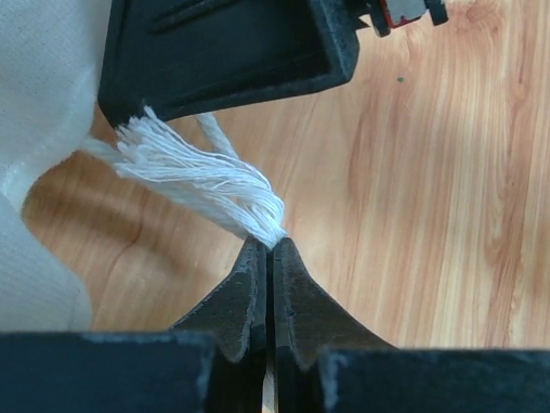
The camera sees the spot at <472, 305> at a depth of 23.6 cm.
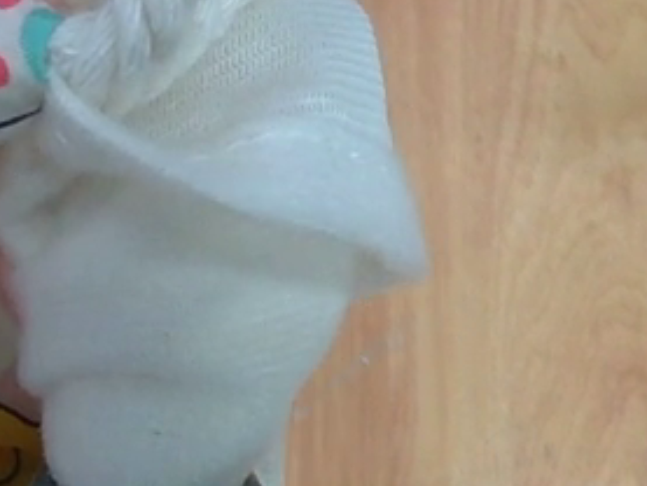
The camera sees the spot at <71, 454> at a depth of 10.3 cm.
